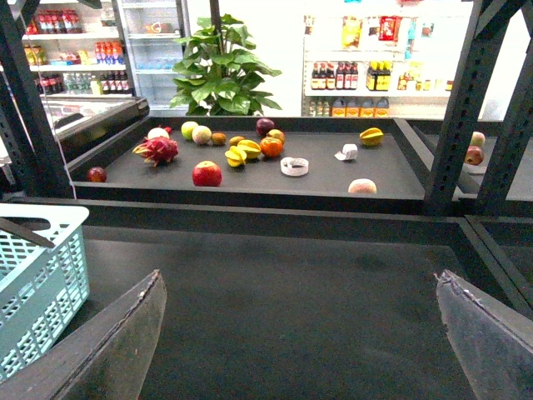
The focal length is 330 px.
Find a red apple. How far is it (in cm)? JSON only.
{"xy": [206, 172], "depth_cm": 109.5}
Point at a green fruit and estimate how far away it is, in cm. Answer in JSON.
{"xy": [189, 125], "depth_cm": 159.9}
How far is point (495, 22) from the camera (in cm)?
56.6
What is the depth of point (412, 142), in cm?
126.9
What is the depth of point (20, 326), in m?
0.491
